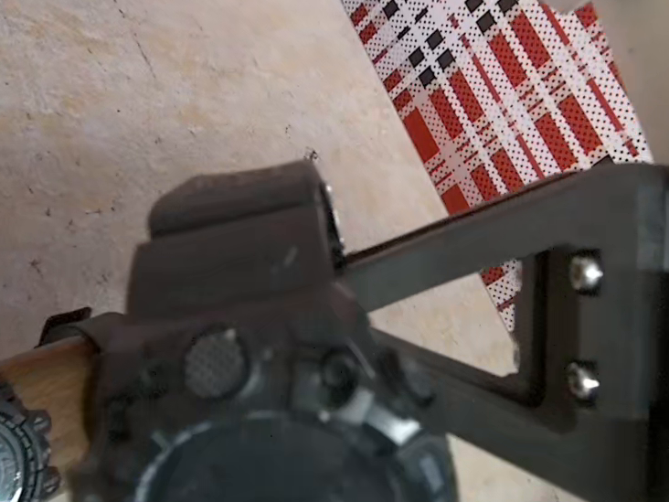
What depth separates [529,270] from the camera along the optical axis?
0.144 m

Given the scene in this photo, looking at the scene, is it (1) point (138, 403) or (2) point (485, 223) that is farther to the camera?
(2) point (485, 223)

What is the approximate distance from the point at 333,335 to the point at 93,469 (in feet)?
0.117

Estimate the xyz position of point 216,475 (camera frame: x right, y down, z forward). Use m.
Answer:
(-0.015, 0.027, 0.083)

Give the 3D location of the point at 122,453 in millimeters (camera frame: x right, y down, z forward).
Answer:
(-27, 24, 82)

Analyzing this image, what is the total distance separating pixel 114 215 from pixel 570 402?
1.086 ft

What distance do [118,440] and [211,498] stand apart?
0.014 m

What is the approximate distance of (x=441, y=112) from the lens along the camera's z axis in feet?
2.659

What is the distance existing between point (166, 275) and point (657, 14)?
11.7 centimetres

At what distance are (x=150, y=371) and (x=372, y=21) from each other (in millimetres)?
857

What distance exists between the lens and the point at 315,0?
2.449 ft

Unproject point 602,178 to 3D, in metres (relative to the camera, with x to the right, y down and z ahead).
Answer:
(0.054, -0.013, 0.119)

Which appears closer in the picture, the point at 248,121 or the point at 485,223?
the point at 485,223

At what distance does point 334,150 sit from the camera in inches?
24.18

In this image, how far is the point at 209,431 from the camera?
0.260 feet

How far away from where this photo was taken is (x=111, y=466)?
83mm

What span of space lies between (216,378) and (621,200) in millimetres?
85

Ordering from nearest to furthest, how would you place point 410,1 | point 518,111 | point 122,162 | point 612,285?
point 612,285, point 122,162, point 518,111, point 410,1

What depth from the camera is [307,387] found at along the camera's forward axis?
0.077 m

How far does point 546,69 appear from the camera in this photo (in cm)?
72.1

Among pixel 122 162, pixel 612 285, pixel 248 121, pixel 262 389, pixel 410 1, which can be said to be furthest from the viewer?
pixel 410 1

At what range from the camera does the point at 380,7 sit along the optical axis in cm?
86.2
